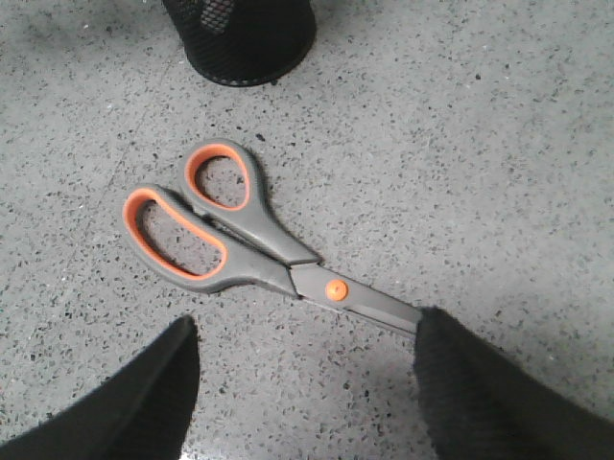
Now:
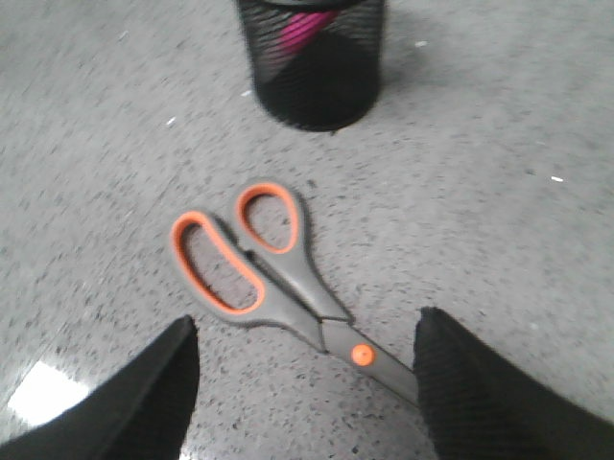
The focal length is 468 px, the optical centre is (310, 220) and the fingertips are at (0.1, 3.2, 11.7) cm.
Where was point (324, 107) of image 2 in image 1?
[260, 56]
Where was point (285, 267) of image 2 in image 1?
[244, 223]
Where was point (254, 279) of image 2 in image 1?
[216, 242]
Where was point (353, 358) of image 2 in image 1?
[328, 296]
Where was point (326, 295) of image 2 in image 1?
[291, 241]
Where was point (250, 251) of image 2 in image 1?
[208, 215]
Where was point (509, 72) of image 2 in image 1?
out of view
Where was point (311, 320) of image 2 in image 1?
[279, 268]
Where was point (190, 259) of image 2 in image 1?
[150, 237]
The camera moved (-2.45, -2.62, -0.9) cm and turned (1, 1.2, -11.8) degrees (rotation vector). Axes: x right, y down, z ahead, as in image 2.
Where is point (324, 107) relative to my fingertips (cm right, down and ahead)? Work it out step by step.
Match in image 1: (260, 56)
Lens distortion: small
Corrected for the turn = (260, 56) rotated by (-1, -1.2, 11.8) degrees = (284, 57)
Shift in y = 57 − 107 = -50 px
Pixels from centre = 57 − 220 = -163 px
Depth = (focal length × move down − pixels from centre × move ahead) ÷ shift = (468 × (-2.62) − (-163) × (-0.9)) ÷ (-50) = (-1226.16 − 146.7) ÷ (-50) = -1372.86 ÷ (-50) = 27.5 cm
Right of the camera = (x − centre x) × depth ÷ focal length = (324 − 310) × 27.5 ÷ 468 = 0.8 cm
Down from the camera = (y − centre y) × depth ÷ focal length = (107 − 220) × 27.5 ÷ 468 = -6.6 cm
From the fingertips = (right, down, depth) − fingertips = (0.8, -6.6, 27.5) − (0.1, 3.2, 11.7) = (0.7, -9.8, 15.8) cm
Between the fingers? no
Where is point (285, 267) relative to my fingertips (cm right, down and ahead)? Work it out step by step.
Match in image 1: (244, 223)
Lens distortion: small
Corrected for the turn = (244, 223) rotated by (-1, -1.2, 11.8) degrees = (234, 217)
Shift in x = 234 − 285 = -51 px
Pixels from centre = 234 − 310 = -76 px
Depth = (focal length × move right − pixels from centre × move ahead) ÷ shift = (468 × (-2.45) − (-76) × (-0.9)) ÷ (-51) = (-1146.6 − 68.4) ÷ (-51) = -1215 ÷ (-51) = 23.8 cm
Right of the camera = (x − centre x) × depth ÷ focal length = (285 − 310) × 23.8 ÷ 468 = -1.3 cm
Down from the camera = (y − centre y) × depth ÷ focal length = (267 − 220) × 23.8 ÷ 468 = 2.4 cm
From the fingertips = (right, down, depth) − fingertips = (-1.3, 2.4, 23.8) − (0.1, 3.2, 11.7) = (-1.4, -0.8, 12.1) cm
Between the fingers? no
